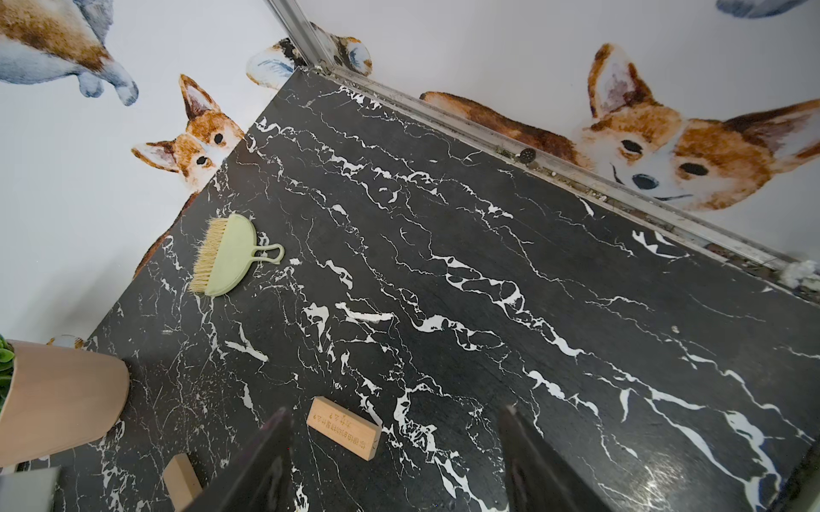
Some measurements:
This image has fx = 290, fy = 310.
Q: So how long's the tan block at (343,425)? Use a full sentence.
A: Taking its longest dimension, the tan block at (343,425) measures about 0.077 m.
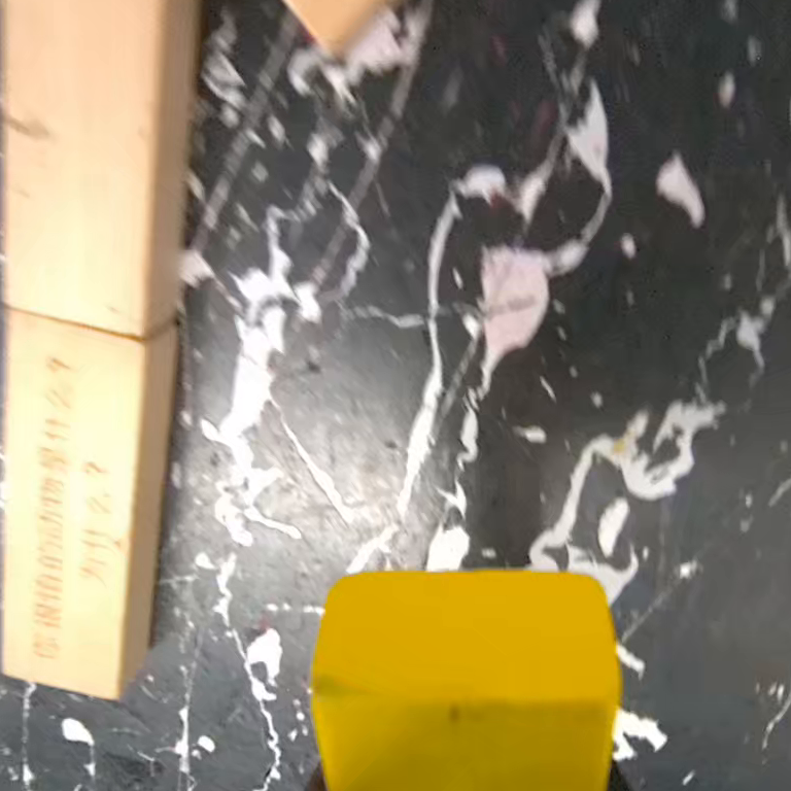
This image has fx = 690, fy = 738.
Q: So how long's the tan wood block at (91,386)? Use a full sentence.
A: Taking its longest dimension, the tan wood block at (91,386) measures about 0.073 m.
